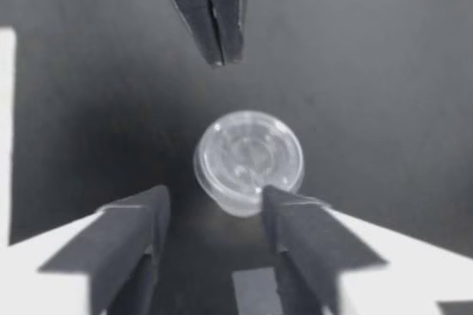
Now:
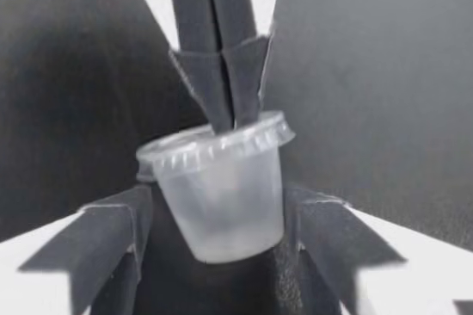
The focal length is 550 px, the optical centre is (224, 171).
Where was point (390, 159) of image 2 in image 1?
[346, 148]
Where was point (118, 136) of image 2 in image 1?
[158, 146]
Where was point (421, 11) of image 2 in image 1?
[360, 49]
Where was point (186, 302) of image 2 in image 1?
[215, 249]
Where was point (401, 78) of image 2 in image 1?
[349, 95]
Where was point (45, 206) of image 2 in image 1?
[114, 193]
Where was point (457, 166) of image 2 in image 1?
[394, 150]
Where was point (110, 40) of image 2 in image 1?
[146, 84]
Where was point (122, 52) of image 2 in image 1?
[155, 91]
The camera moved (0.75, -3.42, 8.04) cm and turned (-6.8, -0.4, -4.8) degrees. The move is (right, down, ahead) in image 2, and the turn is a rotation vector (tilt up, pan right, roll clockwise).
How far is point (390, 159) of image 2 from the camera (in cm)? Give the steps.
In image 1: (346, 148)
Lens distortion: small
Without the rotation = (346, 148) rotated by (6.8, 0.4, 4.8) degrees = (356, 93)
Shift in y = 93 - 159 = -66 px
Pixels from centre = 93 - 171 = -78 px
Depth = (focal length * move down - pixels from centre * move ahead) / shift = (550 * (-3.42) - (-78) * 8.04) / (-66) = (-1881 - (-627.12)) / (-66) = -1253.88 / (-66) = 19.0 cm
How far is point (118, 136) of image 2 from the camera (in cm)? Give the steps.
In image 1: (158, 146)
Lens distortion: small
Without the rotation = (158, 146) rotated by (6.8, 0.4, 4.8) degrees = (166, 75)
Shift in y = 75 - 136 = -61 px
Pixels from centre = 75 - 171 = -96 px
Depth = (focal length * move down - pixels from centre * move ahead) / shift = (550 * (-3.42) - (-96) * 8.04) / (-61) = (-1881 - (-771.84)) / (-61) = -1109.16 / (-61) = 18.2 cm
